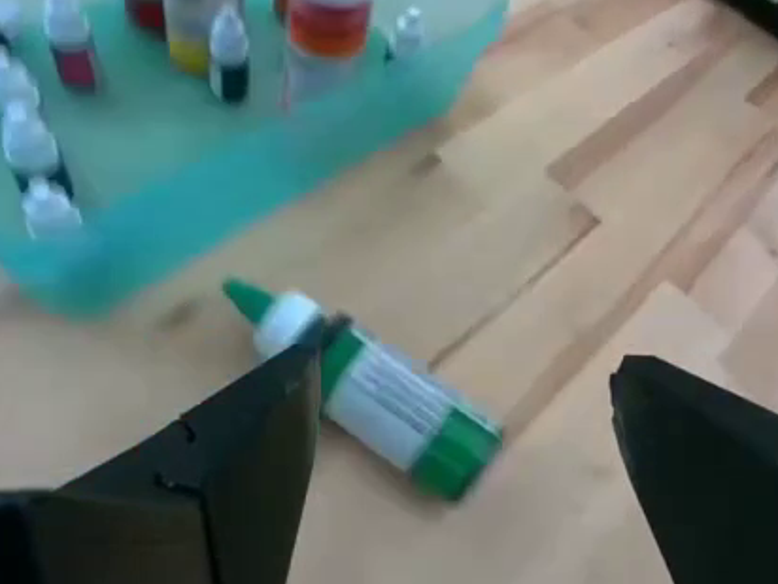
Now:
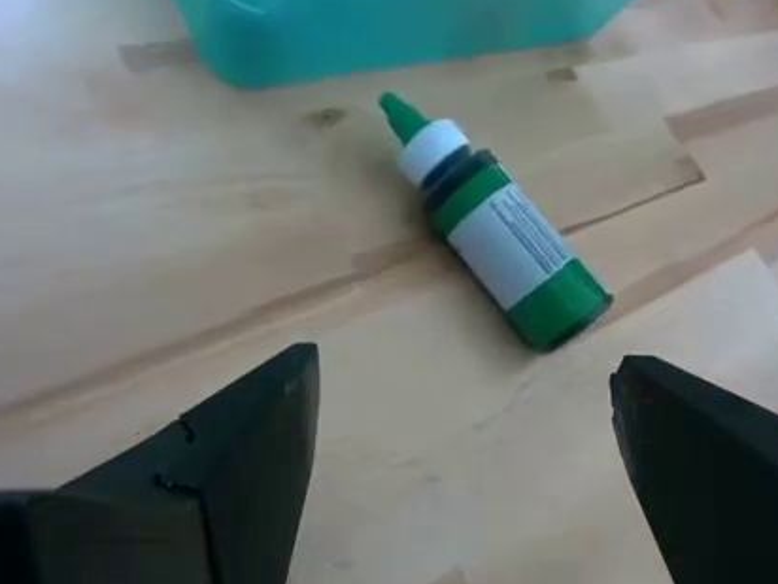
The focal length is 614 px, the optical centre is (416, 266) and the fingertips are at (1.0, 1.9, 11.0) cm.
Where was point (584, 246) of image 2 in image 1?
[481, 352]
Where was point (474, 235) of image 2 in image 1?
[345, 408]
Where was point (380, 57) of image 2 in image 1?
[230, 224]
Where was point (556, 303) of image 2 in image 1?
[442, 467]
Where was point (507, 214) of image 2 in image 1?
[368, 385]
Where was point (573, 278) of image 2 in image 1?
[456, 429]
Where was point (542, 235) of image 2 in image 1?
[411, 395]
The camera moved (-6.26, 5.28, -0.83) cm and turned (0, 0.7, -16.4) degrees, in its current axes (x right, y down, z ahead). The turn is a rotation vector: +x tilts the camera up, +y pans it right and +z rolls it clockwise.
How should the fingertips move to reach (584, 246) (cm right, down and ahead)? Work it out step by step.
Match in image 1: (481, 352)
Lens distortion: small
Corrected for the turn = (481, 352) rotated by (0, -0.7, 16.4) degrees = (447, 366)
Shift in x = 447 − 584 = -137 px
Pixels from centre = 447 − 416 = 31 px
Depth = (focal length × move right − pixels from centre × move ahead) / shift = (614 × (-6.26) − 31 × (-0.83)) / (-137) = (-3843.64 − (-25.73)) / (-137) = -3817.91 / (-137) = 27.9 cm
Right of the camera = (x − centre x) × depth / focal length = (584 − 416) × 27.9 / 614 = 7.6 cm
Down from the camera = (y − centre y) × depth / focal length = (246 − 266) × 27.9 / 614 = -0.9 cm
Offset = (right, down, depth) − fingertips = (7.6, -0.9, 27.9) − (1.0, 1.9, 11.0) = (6.6, -2.8, 16.9) cm
Between the fingers? no
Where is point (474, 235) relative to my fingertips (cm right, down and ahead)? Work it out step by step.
Match in image 1: (345, 408)
Lens distortion: small
Corrected for the turn = (345, 408) rotated by (0, -0.7, 16.4) degrees = (300, 381)
Shift in x = 300 − 474 = -174 px
Pixels from centre = 300 − 416 = -116 px
Depth = (focal length × move right − pixels from centre × move ahead) / shift = (614 × (-6.26) − (-116) × (-0.83)) / (-174) = (-3843.64 − 96.28) / (-174) = -3939.92 / (-174) = 22.6 cm
Right of the camera = (x − centre x) × depth / focal length = (474 − 416) × 22.6 / 614 = 2.1 cm
Down from the camera = (y − centre y) × depth / focal length = (235 − 266) × 22.6 / 614 = -1.1 cm
Offset = (right, down, depth) − fingertips = (2.1, -1.1, 22.6) − (1.0, 1.9, 11.0) = (1.1, -3.0, 11.6) cm
Between the fingers? no
